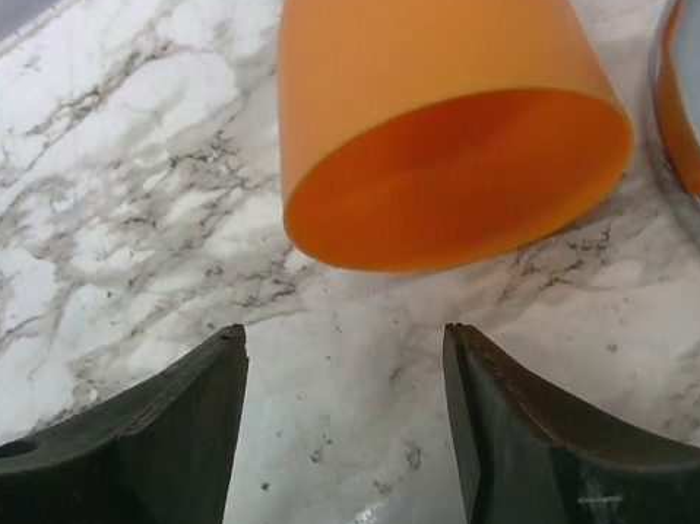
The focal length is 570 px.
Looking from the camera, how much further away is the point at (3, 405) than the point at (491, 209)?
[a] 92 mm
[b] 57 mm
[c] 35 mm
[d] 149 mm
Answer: [a]
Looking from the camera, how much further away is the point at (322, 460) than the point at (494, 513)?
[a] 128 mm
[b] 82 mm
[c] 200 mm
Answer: [b]
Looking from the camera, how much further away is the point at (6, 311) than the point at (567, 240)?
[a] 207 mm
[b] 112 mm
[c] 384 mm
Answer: [b]
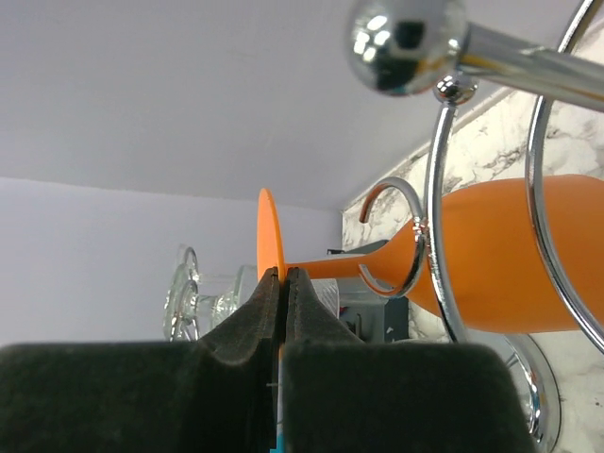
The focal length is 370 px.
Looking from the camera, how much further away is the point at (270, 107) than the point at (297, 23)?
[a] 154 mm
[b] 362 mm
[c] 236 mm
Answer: [a]
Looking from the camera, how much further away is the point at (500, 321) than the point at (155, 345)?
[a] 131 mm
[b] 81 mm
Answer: [a]
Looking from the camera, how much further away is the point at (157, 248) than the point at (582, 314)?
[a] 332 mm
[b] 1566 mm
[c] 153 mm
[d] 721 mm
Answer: [d]
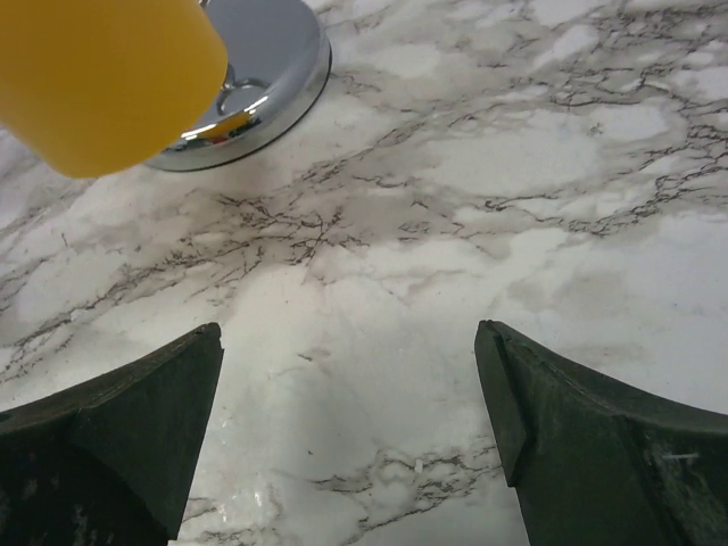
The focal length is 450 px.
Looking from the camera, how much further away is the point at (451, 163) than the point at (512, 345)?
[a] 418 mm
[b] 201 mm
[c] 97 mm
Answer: [c]
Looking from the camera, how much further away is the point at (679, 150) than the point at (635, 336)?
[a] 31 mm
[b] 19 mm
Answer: [a]
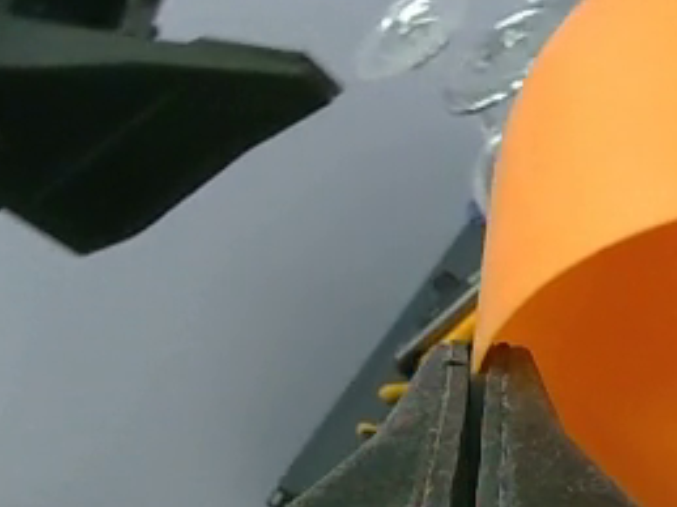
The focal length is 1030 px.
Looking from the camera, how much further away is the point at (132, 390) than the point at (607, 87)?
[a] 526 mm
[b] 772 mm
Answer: [b]
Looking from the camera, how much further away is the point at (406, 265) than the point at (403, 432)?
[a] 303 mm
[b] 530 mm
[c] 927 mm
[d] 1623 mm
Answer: [c]
